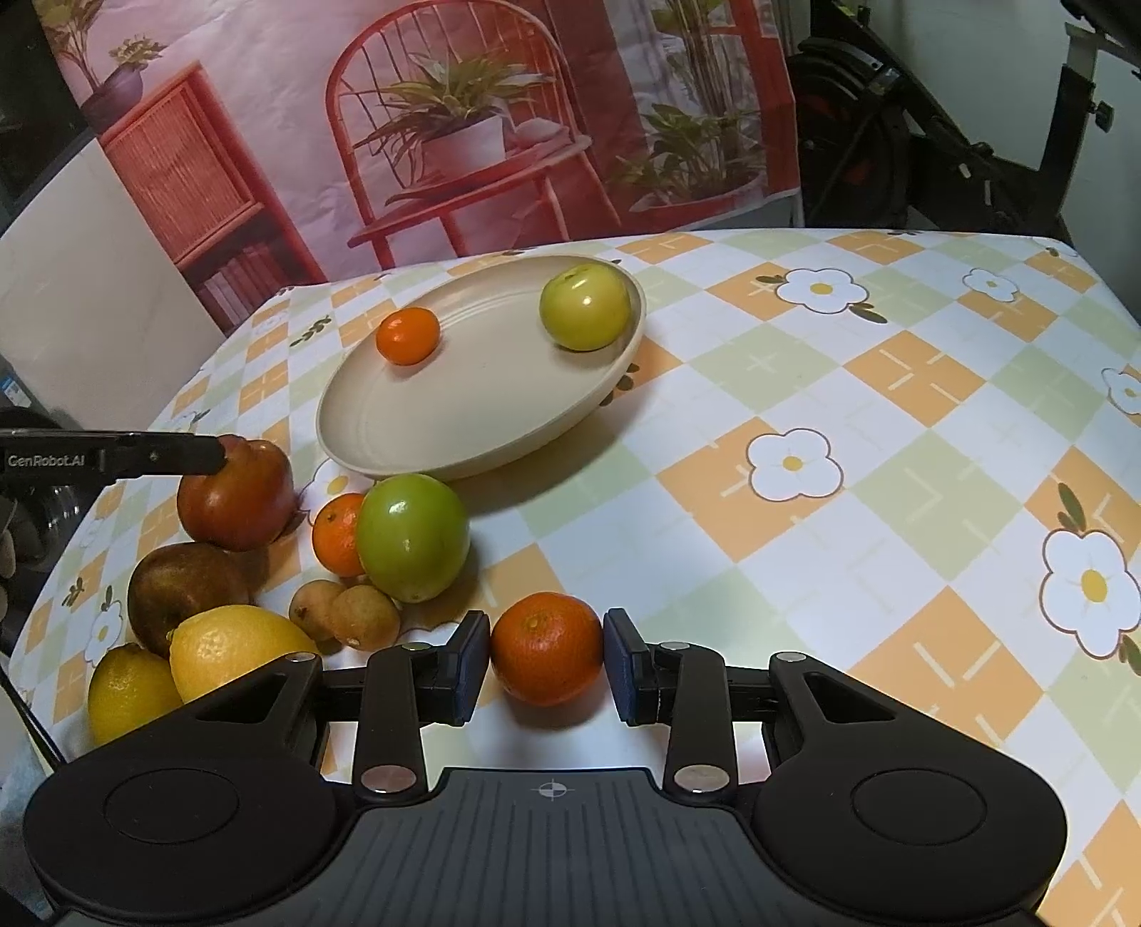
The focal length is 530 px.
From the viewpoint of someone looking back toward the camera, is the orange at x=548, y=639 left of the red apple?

Yes

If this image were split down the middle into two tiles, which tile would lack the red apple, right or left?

Right

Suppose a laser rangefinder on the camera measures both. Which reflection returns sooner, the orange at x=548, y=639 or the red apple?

The orange

